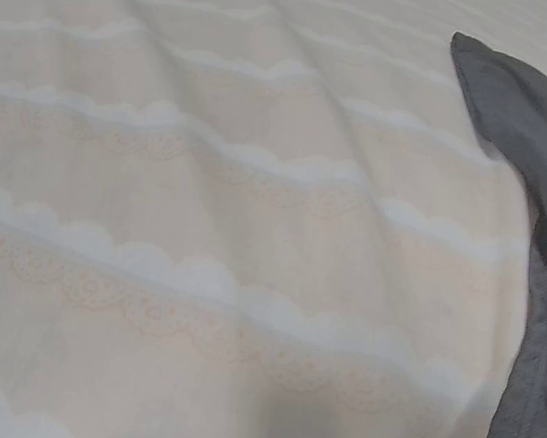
estimated 3D distance, the point at (x=178, y=125) to the point at (x=314, y=187): 3.0 inches
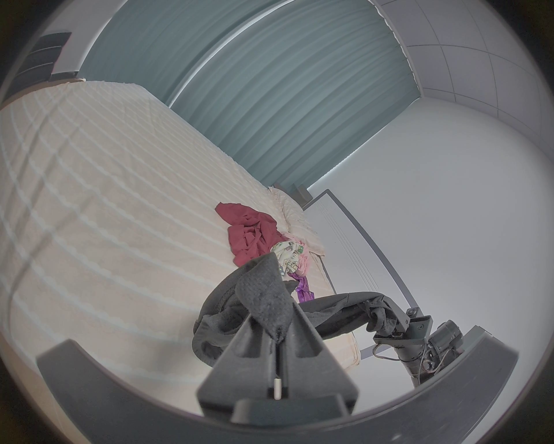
estimated 3D distance, the point at (x=250, y=173) to the point at (x=297, y=121): 29.8 inches
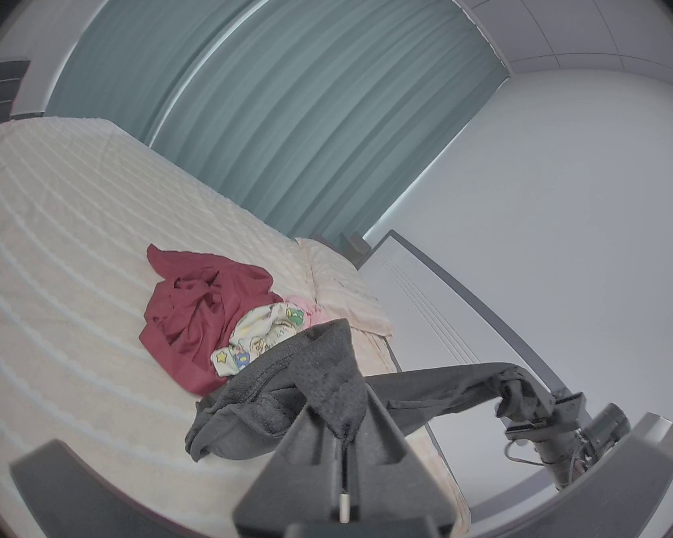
estimated 3D distance, the point at (x=266, y=171) to the point at (x=331, y=268): 35.2 inches
